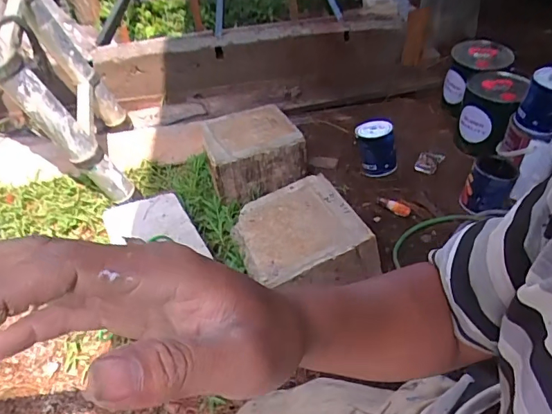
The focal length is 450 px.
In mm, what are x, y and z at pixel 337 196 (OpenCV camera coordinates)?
(138, -22, 1014)

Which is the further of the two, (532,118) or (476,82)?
(476,82)

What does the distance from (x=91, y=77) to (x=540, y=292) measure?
1521 millimetres

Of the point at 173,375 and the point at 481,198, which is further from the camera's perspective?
the point at 481,198

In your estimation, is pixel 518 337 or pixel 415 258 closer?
pixel 518 337

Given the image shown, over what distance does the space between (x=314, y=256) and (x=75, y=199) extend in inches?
33.52

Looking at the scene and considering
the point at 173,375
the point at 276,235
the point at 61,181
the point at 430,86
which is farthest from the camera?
the point at 430,86

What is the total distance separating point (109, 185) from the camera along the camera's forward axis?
50.81 inches

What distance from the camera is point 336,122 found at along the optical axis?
1545mm

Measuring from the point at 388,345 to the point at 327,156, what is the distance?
1096mm

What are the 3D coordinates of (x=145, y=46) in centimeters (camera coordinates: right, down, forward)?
(-55.4, -68.2, 192.1)

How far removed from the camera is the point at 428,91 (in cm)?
163.9

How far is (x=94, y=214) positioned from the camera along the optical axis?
132.0 cm

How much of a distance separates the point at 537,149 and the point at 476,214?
0.671 ft

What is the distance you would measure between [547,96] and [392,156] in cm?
39.2

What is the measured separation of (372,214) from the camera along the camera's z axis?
119.2cm

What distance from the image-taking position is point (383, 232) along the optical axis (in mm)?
1144

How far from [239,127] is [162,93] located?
723 mm

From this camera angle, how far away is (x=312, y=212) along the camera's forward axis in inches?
39.99

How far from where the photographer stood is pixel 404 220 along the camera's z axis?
1.162 m

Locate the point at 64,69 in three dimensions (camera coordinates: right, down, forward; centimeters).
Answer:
(-68.1, -44.3, 146.3)

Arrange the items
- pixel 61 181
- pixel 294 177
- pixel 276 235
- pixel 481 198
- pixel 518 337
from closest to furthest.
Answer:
pixel 518 337, pixel 276 235, pixel 481 198, pixel 294 177, pixel 61 181

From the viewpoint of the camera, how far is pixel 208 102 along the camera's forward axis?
169.8 centimetres
